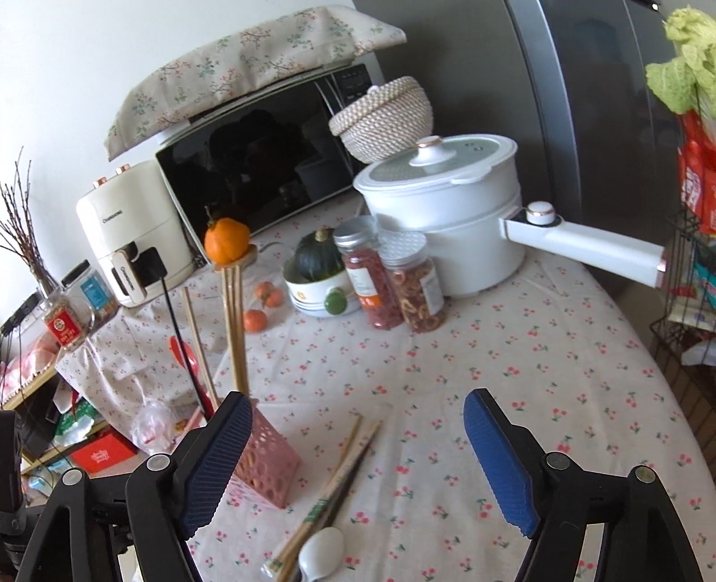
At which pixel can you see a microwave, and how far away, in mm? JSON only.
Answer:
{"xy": [264, 156], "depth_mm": 575}

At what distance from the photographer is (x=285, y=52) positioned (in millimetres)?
474

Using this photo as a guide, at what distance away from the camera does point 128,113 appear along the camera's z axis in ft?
1.316

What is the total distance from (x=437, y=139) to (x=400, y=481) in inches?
16.20

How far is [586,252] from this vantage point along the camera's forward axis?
0.955 feet

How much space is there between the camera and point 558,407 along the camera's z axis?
0.269 meters

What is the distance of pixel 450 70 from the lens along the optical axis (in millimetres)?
575

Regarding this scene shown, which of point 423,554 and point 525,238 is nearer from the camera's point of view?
point 423,554

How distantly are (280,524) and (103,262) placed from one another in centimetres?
67.1

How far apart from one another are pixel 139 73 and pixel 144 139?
448mm

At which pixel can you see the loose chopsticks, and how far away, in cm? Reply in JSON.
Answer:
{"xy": [339, 474], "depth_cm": 29.0}

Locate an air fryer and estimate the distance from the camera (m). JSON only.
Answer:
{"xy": [130, 233], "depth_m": 0.569}

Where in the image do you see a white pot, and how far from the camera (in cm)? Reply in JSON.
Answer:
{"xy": [447, 201], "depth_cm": 35.7}

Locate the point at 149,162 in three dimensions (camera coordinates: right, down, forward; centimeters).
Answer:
(-46.8, -30.8, 58.2)

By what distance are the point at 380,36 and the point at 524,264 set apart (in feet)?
1.623

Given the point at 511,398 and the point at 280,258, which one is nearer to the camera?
the point at 511,398

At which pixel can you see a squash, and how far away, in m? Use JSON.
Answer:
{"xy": [320, 278], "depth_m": 0.500}

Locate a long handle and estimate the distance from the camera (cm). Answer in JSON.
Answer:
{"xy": [586, 246], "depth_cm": 28.8}

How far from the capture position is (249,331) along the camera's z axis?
0.556 m

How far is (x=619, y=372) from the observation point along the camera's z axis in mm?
260

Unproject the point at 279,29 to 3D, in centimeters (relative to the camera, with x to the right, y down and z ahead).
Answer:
(-14.7, -50.1, 44.5)

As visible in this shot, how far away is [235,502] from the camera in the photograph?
11.76 inches

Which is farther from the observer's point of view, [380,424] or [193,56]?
[193,56]
